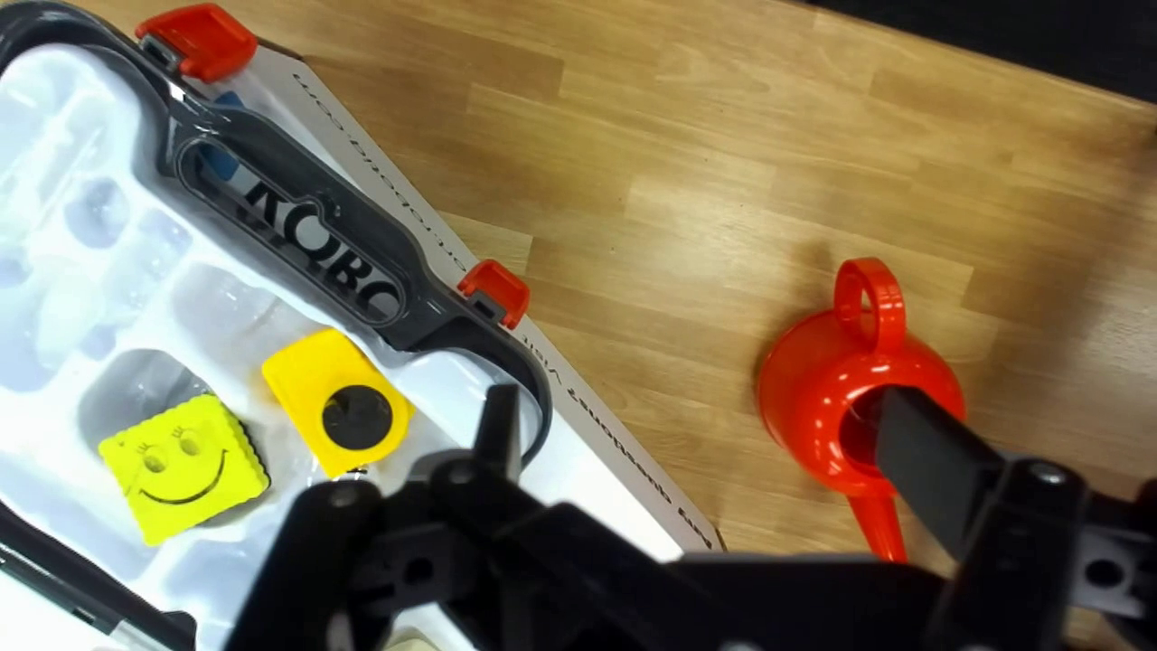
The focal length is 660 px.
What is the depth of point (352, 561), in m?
0.094
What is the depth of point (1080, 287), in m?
0.434
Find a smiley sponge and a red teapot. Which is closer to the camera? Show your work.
Smiley sponge: at (184, 469), depth ≈ 28.5 cm
Red teapot: at (809, 399), depth ≈ 38.0 cm
Compare the depths: 28.5 < 38.0
Closer to the camera: smiley sponge
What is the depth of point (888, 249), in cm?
42.8
